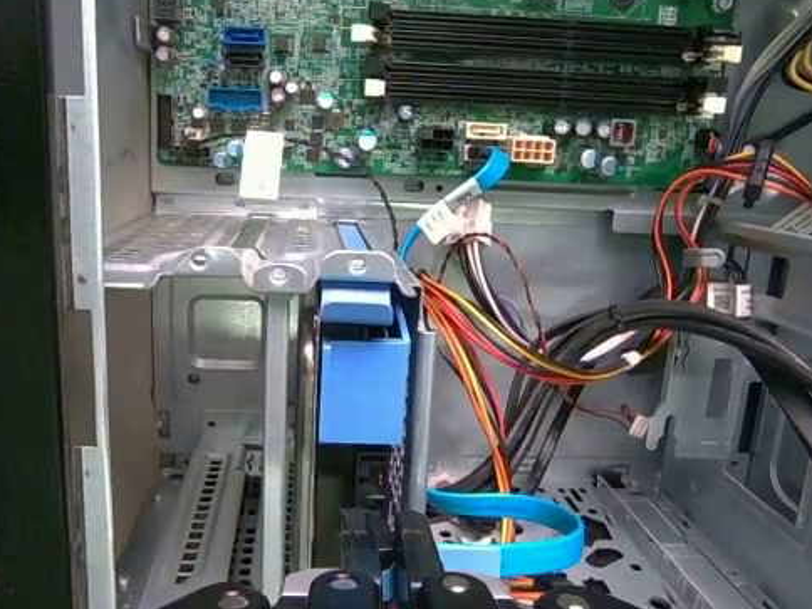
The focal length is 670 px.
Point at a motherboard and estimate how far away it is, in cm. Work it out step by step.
Position in the image: (408, 22)
Edge pixels: (155, 29), (730, 29)
Apparent span = 730 - 155 = 575 px
Actual span ≈ 24.0 cm
Distance = focal length * actual span / apparent span = 670 * 24.0 / 575 = 28.0 cm
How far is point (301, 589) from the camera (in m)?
0.119
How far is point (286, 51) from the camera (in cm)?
27.6
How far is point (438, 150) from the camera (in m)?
0.280
